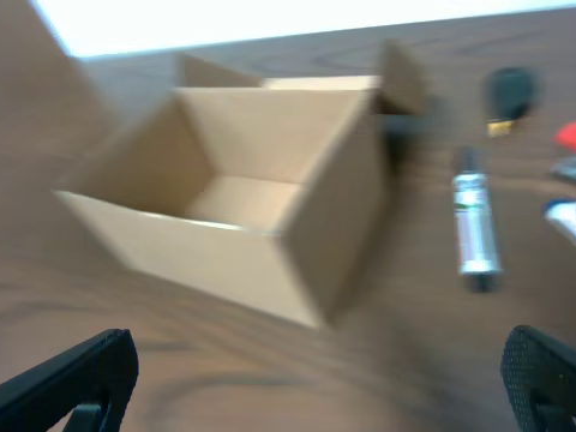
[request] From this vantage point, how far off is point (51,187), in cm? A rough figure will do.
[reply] The depth is 52 centimetres.
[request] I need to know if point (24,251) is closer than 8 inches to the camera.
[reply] nope
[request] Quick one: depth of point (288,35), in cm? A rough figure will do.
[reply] 66 centimetres from the camera.
